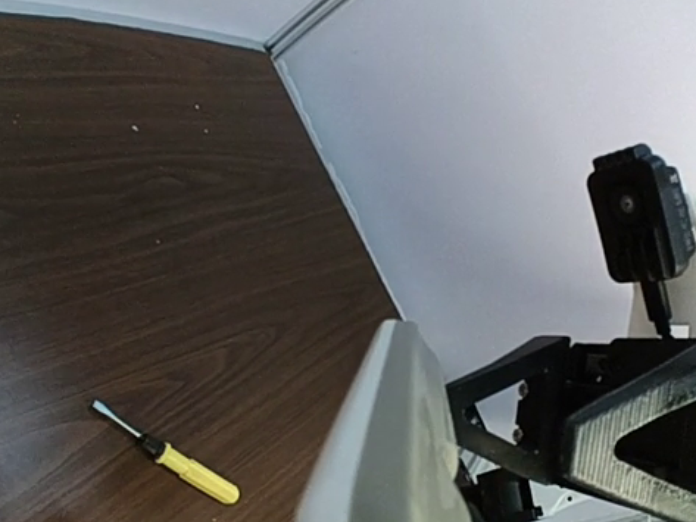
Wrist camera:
From the camera's viewpoint, the farther of pixel (19, 516) and pixel (505, 249) is pixel (505, 249).
In camera coordinates, pixel (325, 141) has a depth of 82 centimetres.
The distance between the lens and pixel (584, 147) is 62 centimetres.
As far as I can tell, pixel (542, 406) is 19 centimetres from the camera.
